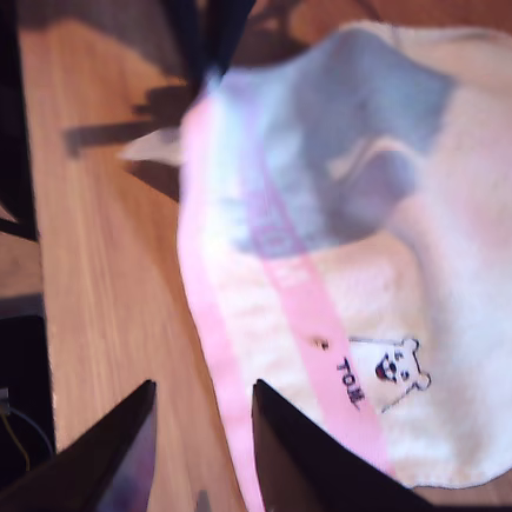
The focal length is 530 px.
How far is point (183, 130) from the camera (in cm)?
28.4
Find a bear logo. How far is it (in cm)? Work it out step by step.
Location: (385, 365)
Edges: (359, 379), (418, 348)
Apparent size = sqrt((418 - 359)**2 + (379 - 348)**2) = 67 px
Real size ~ 3.2 cm
Distance from the camera = focal length * real size / apparent size = 530 * 3.2 / 67 = 25.3 cm
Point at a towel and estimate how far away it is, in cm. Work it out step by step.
Location: (372, 220)
Edges: (322, 41), (471, 485)
Apparent size = sqrt((471 - 322)**2 + (485 - 41)**2) = 468 px
Real size ~ 23.5 cm
Distance from the camera = focal length * real size / apparent size = 530 * 23.5 / 468 = 26.6 cm
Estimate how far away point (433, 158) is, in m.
0.261
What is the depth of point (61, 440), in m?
0.217
